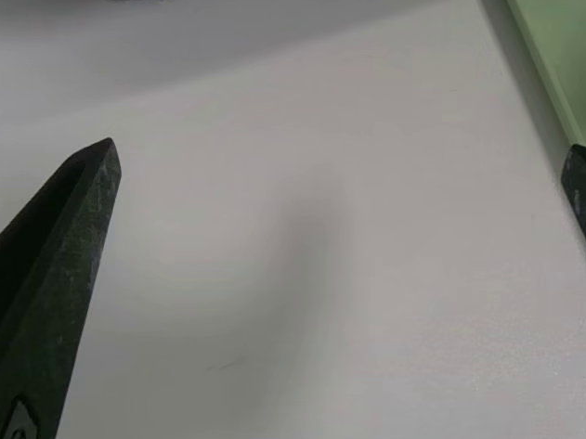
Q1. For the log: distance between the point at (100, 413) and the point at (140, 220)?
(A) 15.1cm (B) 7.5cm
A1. (B)

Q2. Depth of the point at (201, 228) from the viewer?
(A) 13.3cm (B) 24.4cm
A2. (B)

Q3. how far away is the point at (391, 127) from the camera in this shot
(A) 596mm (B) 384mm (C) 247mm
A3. (C)

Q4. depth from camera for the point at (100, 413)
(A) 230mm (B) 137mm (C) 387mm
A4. (A)

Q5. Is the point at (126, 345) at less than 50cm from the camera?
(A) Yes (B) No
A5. (A)

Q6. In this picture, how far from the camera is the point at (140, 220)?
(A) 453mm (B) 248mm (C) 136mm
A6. (B)

